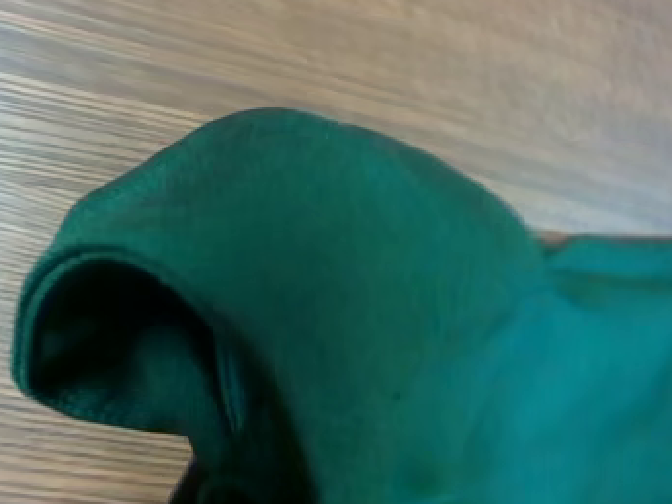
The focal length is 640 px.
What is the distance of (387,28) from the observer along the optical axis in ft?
0.852

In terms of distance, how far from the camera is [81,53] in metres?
0.207

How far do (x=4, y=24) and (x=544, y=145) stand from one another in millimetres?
223

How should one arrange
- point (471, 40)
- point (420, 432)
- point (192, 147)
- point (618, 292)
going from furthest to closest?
point (618, 292) → point (471, 40) → point (420, 432) → point (192, 147)

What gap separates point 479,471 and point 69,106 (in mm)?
209

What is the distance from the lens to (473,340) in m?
0.259

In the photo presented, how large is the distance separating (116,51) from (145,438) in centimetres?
13.3

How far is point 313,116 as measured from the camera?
0.243 meters

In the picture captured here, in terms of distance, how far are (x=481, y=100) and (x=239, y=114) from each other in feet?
0.357

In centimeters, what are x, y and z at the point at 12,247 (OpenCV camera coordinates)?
(-10.4, -0.2, 19.5)

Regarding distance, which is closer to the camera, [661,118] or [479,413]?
[479,413]

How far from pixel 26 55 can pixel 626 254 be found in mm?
268

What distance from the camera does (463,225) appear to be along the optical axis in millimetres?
263

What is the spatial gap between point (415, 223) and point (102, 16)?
0.138 meters

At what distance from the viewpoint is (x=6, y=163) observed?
196 millimetres

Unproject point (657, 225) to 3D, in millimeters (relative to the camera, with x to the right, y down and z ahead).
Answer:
(153, -13, 317)

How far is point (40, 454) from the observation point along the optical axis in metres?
0.195

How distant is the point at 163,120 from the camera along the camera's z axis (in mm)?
218

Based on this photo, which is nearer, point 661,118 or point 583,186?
point 583,186

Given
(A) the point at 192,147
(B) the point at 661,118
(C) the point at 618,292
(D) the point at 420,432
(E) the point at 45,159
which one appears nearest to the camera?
(E) the point at 45,159

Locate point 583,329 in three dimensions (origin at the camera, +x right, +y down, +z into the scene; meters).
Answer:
(0.105, 0.033, 0.283)

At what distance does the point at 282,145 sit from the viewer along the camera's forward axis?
0.235 metres
